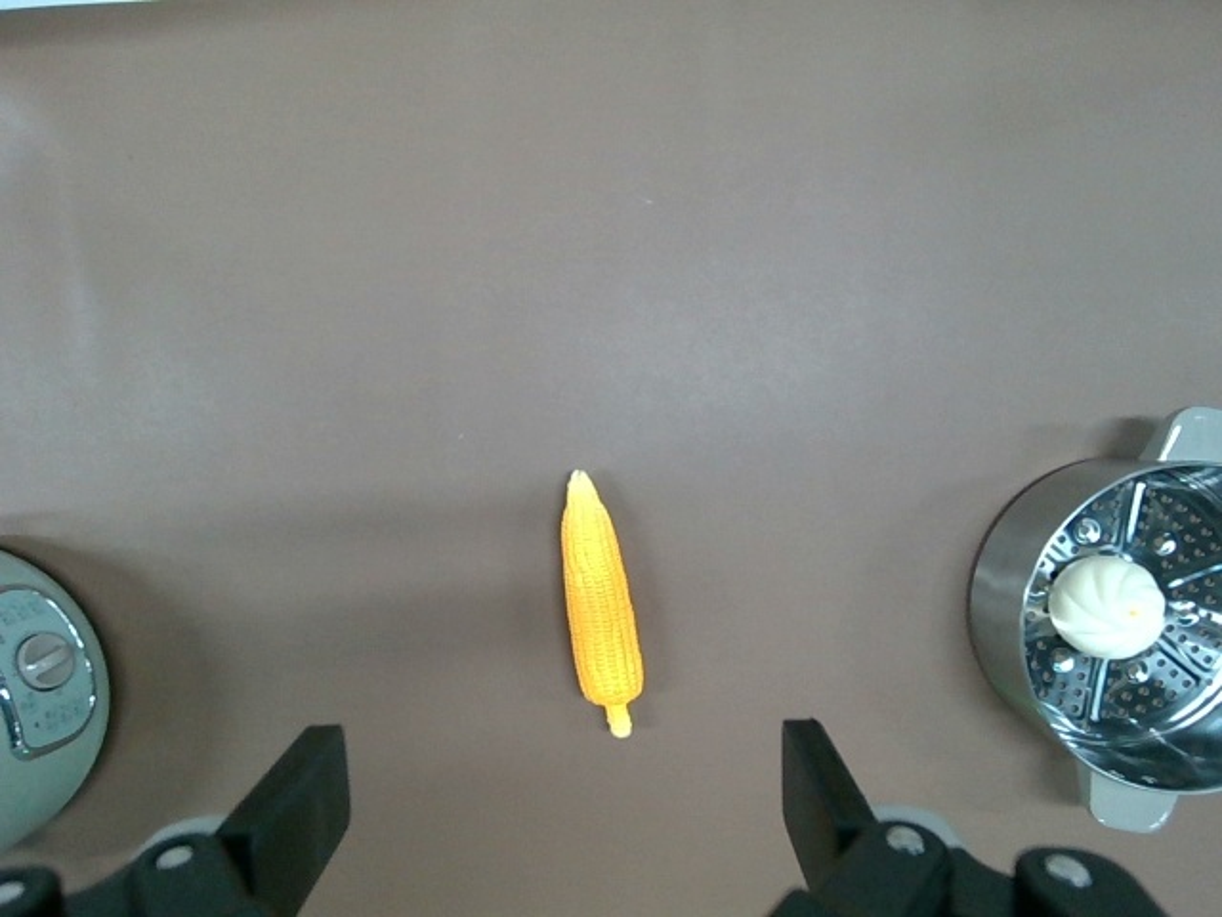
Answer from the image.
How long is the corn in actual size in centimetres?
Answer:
~21.0 cm
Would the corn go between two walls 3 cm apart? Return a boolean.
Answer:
False
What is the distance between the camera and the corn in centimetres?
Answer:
~55.2 cm
